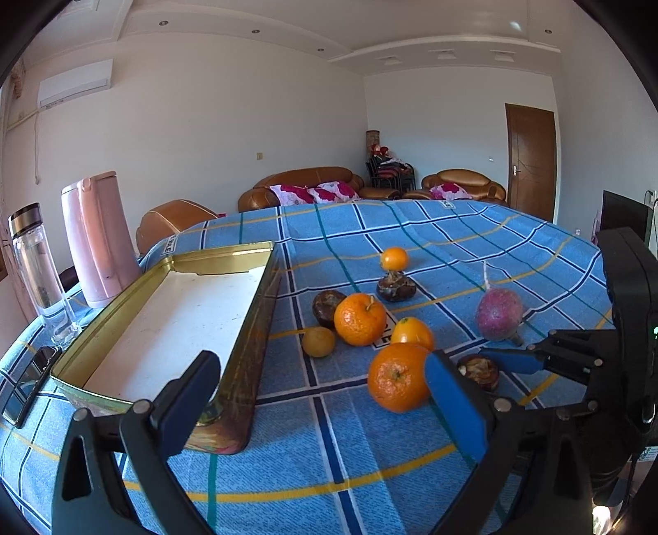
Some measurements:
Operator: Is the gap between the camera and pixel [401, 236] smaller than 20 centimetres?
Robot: no
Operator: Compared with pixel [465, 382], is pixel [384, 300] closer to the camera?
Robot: no
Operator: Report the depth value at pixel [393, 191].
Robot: That's 346 centimetres.
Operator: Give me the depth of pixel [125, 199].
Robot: Somewhere near 172 centimetres.
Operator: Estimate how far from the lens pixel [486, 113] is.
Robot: 271 centimetres from the camera.
